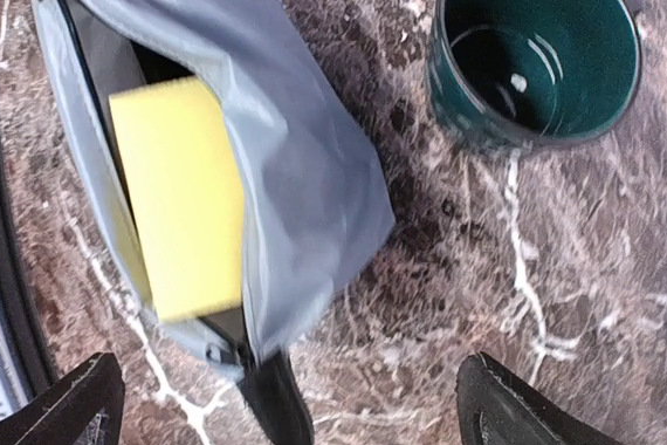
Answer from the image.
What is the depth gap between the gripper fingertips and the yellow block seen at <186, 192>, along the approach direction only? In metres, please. Around 0.06 metres to go.
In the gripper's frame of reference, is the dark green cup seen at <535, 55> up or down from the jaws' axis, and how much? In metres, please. Move 0.07 metres up.
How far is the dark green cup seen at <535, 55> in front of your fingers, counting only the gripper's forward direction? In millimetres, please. Approx. 136 millimetres.
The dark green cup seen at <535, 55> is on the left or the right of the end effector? Should be right.
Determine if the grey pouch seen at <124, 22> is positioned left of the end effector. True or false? True.
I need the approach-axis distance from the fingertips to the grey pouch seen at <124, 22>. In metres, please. Roughly 0.08 metres ahead of the tips.
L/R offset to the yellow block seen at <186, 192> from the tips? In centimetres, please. That's 4 centimetres to the left.
